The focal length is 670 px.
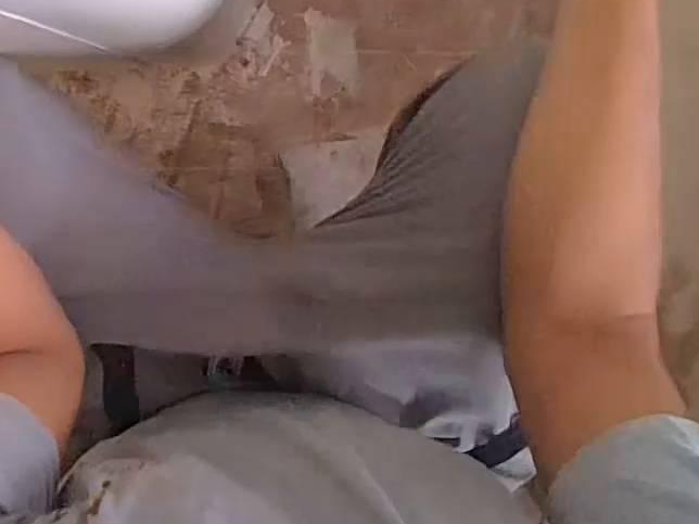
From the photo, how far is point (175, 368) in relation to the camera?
0.516 metres

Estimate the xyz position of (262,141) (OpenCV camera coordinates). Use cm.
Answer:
(-11.2, -15.5, 85.3)

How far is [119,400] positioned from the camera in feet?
1.621

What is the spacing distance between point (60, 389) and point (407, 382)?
24.6 centimetres

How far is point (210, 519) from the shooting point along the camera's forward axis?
0.956ft

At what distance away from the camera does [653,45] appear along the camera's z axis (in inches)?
13.44

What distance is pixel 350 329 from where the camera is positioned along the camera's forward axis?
0.477 m

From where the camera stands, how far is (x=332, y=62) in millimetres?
836

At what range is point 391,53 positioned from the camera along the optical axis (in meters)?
0.839

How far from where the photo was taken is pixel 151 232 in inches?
17.14

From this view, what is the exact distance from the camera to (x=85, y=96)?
82.2cm

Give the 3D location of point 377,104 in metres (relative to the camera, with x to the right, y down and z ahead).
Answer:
(0.040, -0.197, 0.849)

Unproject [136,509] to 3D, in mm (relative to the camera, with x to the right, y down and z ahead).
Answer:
(-89, 117, 285)
